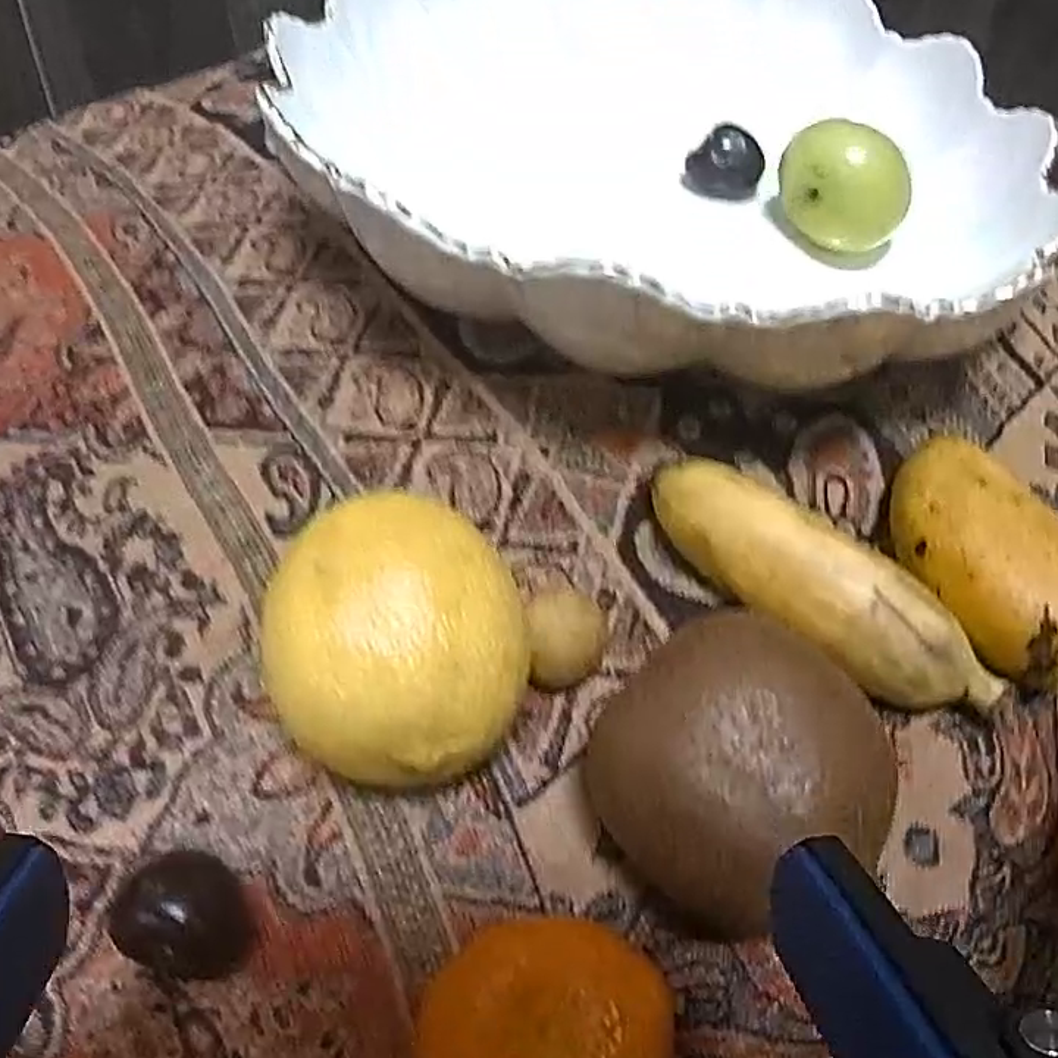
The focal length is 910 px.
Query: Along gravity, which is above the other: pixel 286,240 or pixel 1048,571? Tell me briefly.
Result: Pixel 1048,571 is higher.
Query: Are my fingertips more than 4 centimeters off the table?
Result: yes
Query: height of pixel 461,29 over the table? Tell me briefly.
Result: Its height is 4.0 centimeters.
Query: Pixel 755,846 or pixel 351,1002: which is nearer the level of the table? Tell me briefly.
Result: It's pixel 351,1002.
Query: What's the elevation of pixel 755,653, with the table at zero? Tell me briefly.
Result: It's 4.5 centimeters up.
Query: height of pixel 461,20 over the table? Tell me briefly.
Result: Its height is 4.4 centimeters.
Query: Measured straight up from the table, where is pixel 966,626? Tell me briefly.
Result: It's 1.9 centimeters up.
